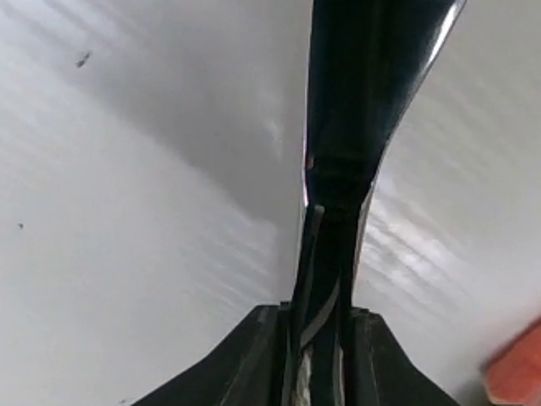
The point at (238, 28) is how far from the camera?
It's about 130 mm away.
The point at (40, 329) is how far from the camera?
It's about 182 mm away.
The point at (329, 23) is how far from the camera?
It's about 111 mm away.
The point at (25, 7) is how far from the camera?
It's about 128 mm away.
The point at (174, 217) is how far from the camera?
It's about 159 mm away.
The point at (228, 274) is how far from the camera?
It's about 170 mm away.
